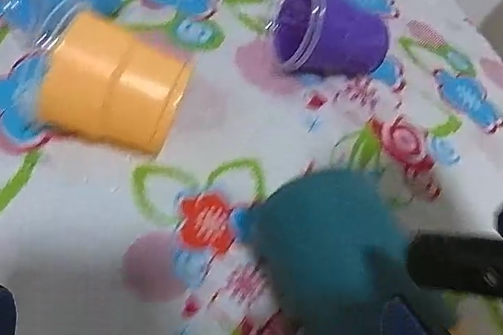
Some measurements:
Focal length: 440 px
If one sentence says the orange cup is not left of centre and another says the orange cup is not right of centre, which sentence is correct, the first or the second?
The second.
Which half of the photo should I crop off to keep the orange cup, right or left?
Right.
